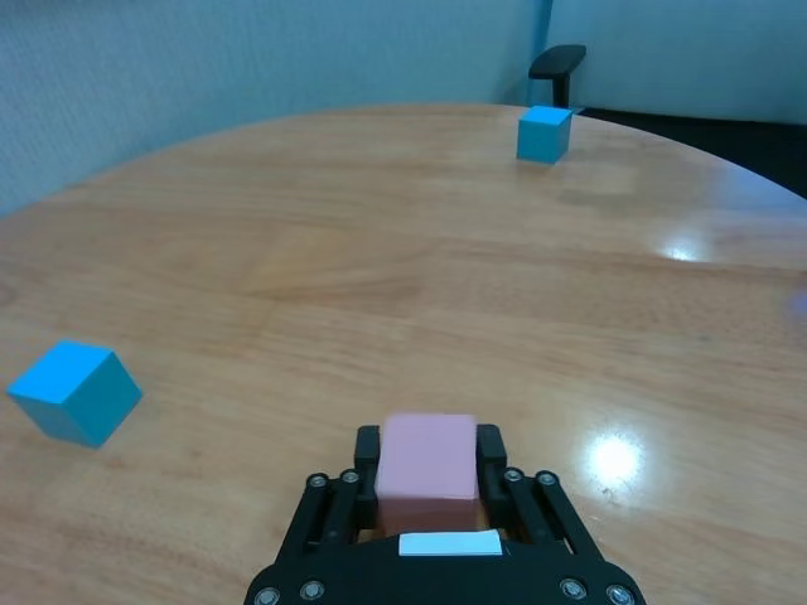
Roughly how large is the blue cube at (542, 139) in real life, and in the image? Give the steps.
Real size: about 4.0 cm
Edges: (540, 162), (546, 107)
Size in pixels = sqrt((546 - 540)^2 + (162 - 107)^2) = 55 px
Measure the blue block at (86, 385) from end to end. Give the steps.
Real size: about 4.3 cm
Edges: (40, 429), (117, 358)
Size in pixels = sqrt((117 - 40)^2 + (429 - 358)^2) = 105 px
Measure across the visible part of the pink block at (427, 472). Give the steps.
Real size: about 2.9 cm
Edges: (377, 474), (475, 472)
Size in pixels = sqrt((475 - 377)^2 + (474 - 472)^2) = 98 px
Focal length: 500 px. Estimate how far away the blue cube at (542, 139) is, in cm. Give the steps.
Depth = focal length * real size / size in pixels = 500 * 4.0 / 55 = 36.4 cm
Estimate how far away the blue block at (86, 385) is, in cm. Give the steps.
Depth = focal length * real size / size in pixels = 500 * 4.3 / 105 = 20.5 cm
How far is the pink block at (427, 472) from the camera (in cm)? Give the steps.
Depth = focal length * real size / size in pixels = 500 * 2.9 / 98 = 14.8 cm
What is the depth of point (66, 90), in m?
0.400
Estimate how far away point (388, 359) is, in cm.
23.0
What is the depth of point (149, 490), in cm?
18.9
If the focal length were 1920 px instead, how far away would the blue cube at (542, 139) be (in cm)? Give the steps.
Depth = focal length * real size / size in pixels = 1920 * 4.0 / 55 = 139.6 cm
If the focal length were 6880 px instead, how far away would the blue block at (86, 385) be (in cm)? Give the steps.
Depth = focal length * real size / size in pixels = 6880 * 4.3 / 105 = 281.8 cm
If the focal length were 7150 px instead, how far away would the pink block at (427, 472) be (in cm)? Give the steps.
Depth = focal length * real size / size in pixels = 7150 * 2.9 / 98 = 211.6 cm
